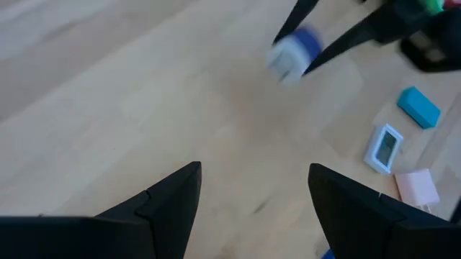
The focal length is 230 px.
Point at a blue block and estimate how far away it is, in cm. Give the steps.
Position in the image: (413, 103)
Endpoints: (402, 92), (436, 123)
Apparent size = sqrt((436 - 402)^2 + (123 - 92)^2) = 46 px
True size ≈ 6.8 cm
Depth = focal length * true size / apparent size = 230 * 6.8 / 46 = 34.0 cm
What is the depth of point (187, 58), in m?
0.278
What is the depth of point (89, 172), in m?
0.226
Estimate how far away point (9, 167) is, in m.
0.209
